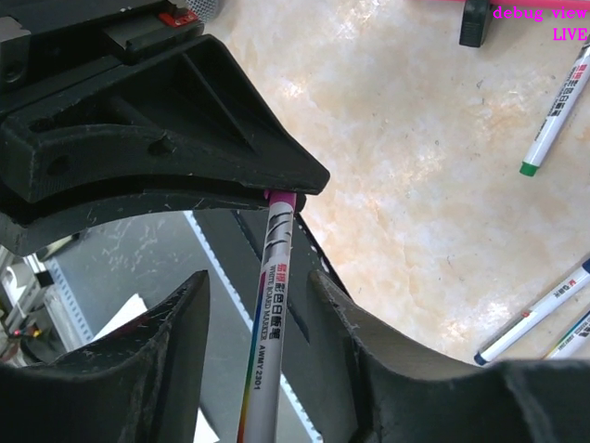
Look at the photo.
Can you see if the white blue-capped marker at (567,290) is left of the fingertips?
no
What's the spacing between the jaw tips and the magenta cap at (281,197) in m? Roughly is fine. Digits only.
0.04
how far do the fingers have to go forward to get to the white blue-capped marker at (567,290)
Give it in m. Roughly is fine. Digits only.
0.05
